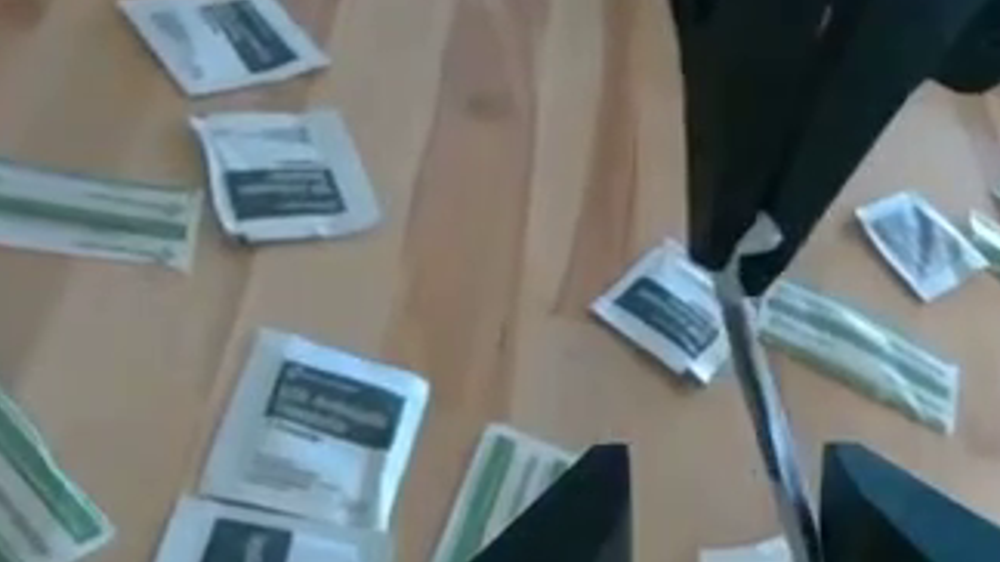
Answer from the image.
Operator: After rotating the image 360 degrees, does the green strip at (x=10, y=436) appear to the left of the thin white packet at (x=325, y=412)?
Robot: Yes.
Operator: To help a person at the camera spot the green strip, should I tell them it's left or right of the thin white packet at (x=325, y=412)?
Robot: Left.
